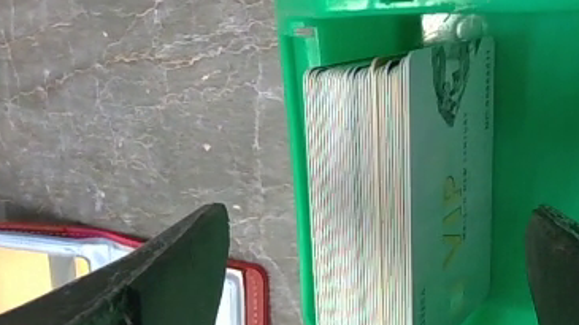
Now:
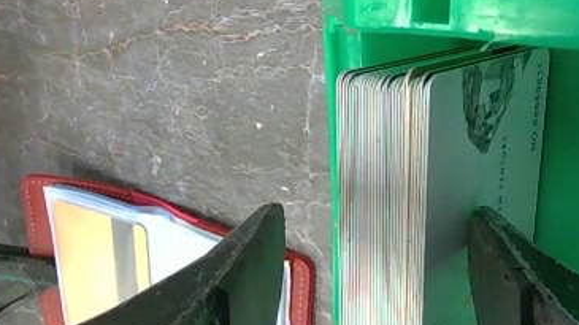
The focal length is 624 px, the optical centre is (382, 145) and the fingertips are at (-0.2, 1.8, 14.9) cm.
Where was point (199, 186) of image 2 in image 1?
[146, 216]
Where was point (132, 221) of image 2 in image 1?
[72, 254]
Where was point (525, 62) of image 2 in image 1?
[477, 48]
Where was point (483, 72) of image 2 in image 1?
[446, 52]
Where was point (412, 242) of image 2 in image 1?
[386, 221]
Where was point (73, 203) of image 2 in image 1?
[2, 246]
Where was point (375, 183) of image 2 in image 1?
[346, 169]
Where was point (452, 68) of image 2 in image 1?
[421, 49]
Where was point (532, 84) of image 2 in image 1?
[483, 68]
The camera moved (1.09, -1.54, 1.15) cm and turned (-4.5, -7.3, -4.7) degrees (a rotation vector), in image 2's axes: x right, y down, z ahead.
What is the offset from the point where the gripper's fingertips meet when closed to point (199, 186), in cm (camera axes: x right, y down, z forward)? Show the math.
In image 1: (146, 216)
Lens distortion: small
Corrected for the turn = (146, 216) rotated by (4.5, 7.3, 4.7) degrees = (231, 149)
Disparity in y = 149 - 186 = -37 px
Pixels from centre = 149 - 145 = 4 px
Depth = (focal length * move down - pixels from centre * move ahead) / disparity = (624 * (-1.54) - 4 * 1.15) / (-37) = (-960.96 - 4.6) / (-37) = -965.56 / (-37) = 26.1 cm
Right of the camera = (x - centre x) * depth / focal length = (199 - 382) * 26.1 / 624 = -7.7 cm
Down from the camera = (y - centre y) * depth / focal length = (186 - 145) * 26.1 / 624 = 1.7 cm
Offset = (right, down, depth) - fingertips = (-7.7, 1.7, 26.1) - (-0.2, 1.8, 14.9) = (-7.5, -0.1, 11.2) cm
Would the fingertips close on that exact spot? no
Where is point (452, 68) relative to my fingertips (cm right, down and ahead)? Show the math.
In image 1: (421, 49)
Lens distortion: small
Corrected for the turn = (421, 49) rotated by (4.5, 7.3, 4.7) degrees = (513, 3)
Disparity in y = 3 - 68 = -65 px
Pixels from centre = 3 - 145 = -142 px
Depth = (focal length * move down - pixels from centre * move ahead) / disparity = (624 * (-1.54) - (-142) * 1.15) / (-65) = (-960.96 - (-163.3)) / (-65) = -797.66 / (-65) = 12.3 cm
Right of the camera = (x - centre x) * depth / focal length = (452 - 382) * 12.3 / 624 = 1.4 cm
Down from the camera = (y - centre y) * depth / focal length = (68 - 145) * 12.3 / 624 = -1.5 cm
Offset = (right, down, depth) - fingertips = (1.4, -1.5, 12.3) - (-0.2, 1.8, 14.9) = (1.6, -3.3, -2.6) cm
Would the fingertips close on that exact spot? no
